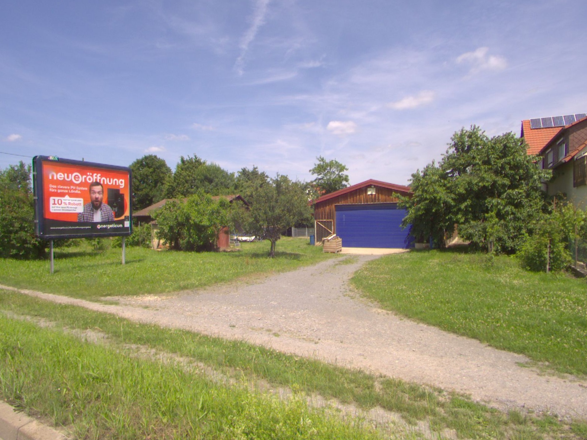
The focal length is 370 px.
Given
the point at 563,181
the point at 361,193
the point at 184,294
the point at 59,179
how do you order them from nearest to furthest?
the point at 184,294 < the point at 59,179 < the point at 563,181 < the point at 361,193

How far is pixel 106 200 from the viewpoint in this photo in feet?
47.5

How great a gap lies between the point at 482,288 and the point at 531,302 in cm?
174

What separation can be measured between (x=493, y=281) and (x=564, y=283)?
6.50ft

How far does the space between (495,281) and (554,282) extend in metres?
1.81

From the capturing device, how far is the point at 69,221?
43.1 ft

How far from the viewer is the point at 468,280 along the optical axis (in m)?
10.7

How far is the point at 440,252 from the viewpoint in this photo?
2160 centimetres

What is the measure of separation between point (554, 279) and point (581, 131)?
1168 centimetres

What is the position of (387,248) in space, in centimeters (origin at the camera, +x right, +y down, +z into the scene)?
(694, 201, 2744)

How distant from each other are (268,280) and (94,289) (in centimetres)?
551

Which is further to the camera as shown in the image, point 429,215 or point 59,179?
point 429,215

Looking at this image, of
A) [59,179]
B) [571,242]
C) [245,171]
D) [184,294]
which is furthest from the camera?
[245,171]

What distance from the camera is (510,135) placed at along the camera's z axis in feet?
63.0

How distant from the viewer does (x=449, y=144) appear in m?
22.2

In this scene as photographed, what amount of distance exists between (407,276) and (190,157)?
48599mm

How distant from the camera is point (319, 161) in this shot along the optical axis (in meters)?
62.4

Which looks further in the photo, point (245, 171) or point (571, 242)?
point (245, 171)

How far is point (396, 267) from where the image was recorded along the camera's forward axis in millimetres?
14898

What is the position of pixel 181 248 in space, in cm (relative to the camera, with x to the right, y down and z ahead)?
(-750, 184, 2414)

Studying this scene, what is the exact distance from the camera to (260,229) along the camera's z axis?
18383 mm

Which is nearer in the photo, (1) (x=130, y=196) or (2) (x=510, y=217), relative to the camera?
(1) (x=130, y=196)

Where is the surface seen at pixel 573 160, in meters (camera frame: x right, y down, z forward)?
(13.26, -2.72, 18.10)
